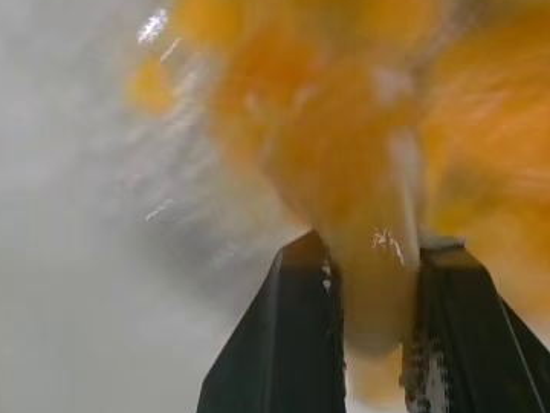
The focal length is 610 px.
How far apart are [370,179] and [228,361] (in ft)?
0.109

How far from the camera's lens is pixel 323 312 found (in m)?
0.071

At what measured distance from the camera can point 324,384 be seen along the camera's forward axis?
0.063 metres

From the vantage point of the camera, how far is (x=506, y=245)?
0.409 feet

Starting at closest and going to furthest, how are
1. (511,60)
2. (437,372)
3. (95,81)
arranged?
(437,372), (511,60), (95,81)

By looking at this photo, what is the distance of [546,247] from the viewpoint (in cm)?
12.5

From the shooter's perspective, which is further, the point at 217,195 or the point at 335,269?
the point at 217,195

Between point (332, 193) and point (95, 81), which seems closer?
point (332, 193)

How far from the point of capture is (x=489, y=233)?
0.124 meters

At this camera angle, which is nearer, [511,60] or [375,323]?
[375,323]

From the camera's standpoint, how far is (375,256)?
0.268 feet

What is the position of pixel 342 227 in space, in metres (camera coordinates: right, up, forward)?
(0.009, -0.003, 0.084)

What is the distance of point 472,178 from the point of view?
4.72 inches

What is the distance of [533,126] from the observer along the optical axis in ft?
0.381

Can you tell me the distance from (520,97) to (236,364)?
81 mm

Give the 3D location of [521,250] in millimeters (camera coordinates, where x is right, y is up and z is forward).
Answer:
(52, -9, 125)

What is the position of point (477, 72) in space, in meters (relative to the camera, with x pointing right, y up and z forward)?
(0.040, 0.026, 0.115)

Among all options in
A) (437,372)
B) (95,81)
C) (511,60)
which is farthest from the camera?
(95,81)

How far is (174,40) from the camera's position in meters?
0.141

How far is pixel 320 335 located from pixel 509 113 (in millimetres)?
71
